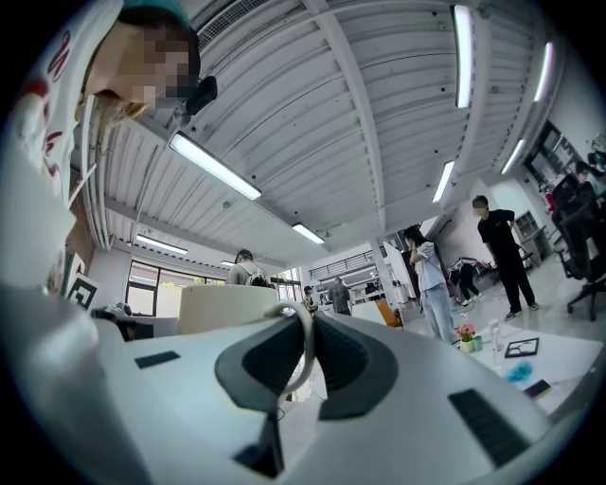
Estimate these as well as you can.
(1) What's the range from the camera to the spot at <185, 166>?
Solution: approx. 1520 millimetres
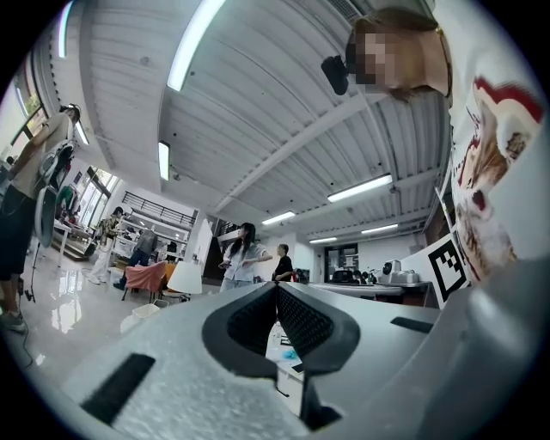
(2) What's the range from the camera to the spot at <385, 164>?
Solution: approx. 1917 millimetres
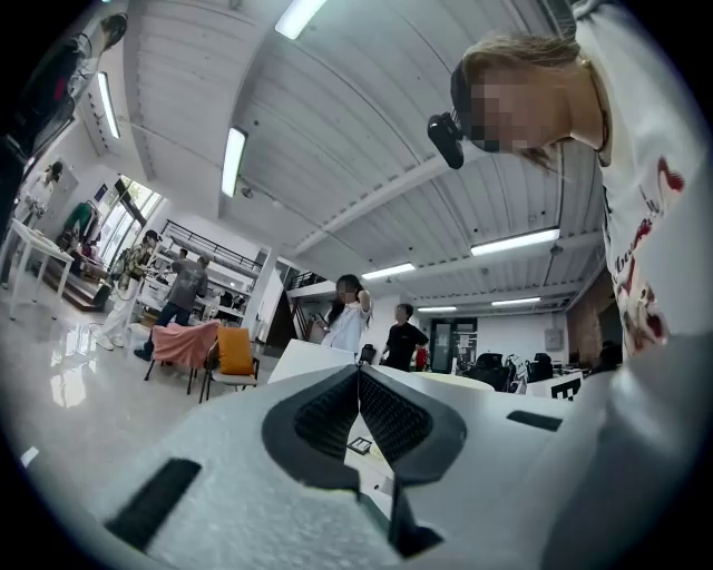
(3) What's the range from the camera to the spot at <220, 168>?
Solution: approx. 1787 millimetres
